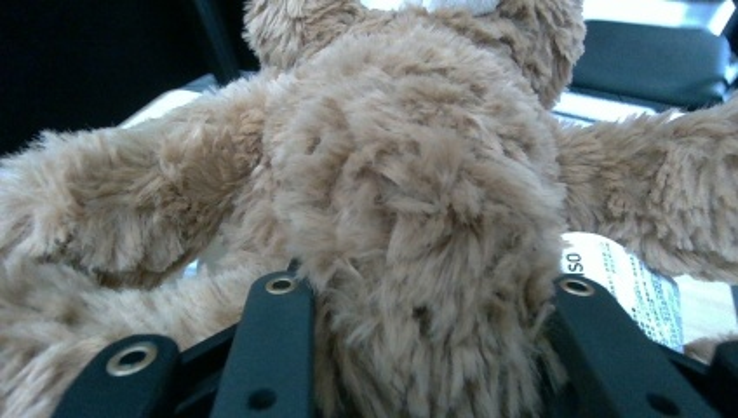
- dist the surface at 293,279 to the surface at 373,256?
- 18 millimeters
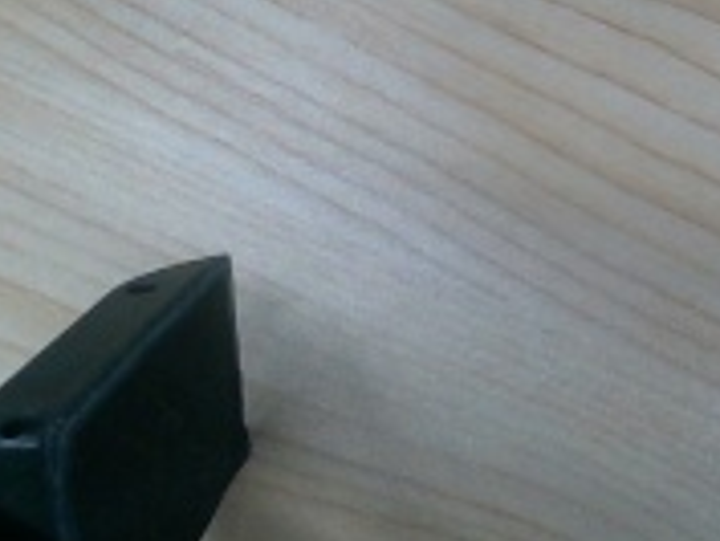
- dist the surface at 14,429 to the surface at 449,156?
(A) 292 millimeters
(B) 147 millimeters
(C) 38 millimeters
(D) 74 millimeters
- (D) 74 millimeters
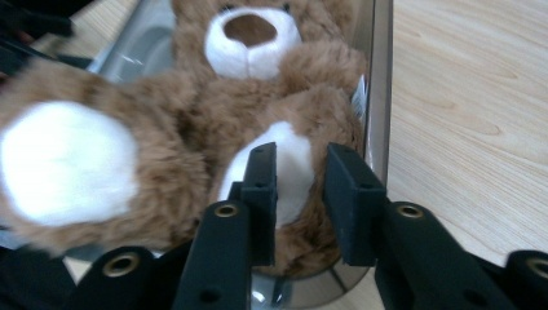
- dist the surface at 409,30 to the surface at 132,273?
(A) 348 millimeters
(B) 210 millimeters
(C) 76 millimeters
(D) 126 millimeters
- (A) 348 millimeters
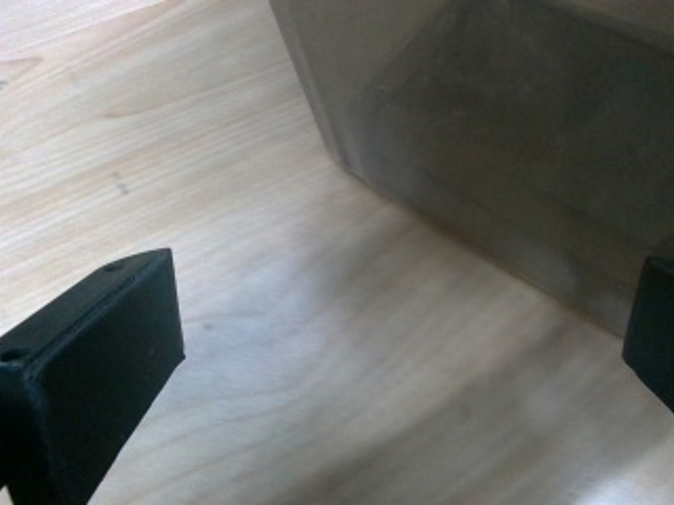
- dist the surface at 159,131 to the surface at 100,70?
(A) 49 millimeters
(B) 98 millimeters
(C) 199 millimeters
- (A) 49 millimeters
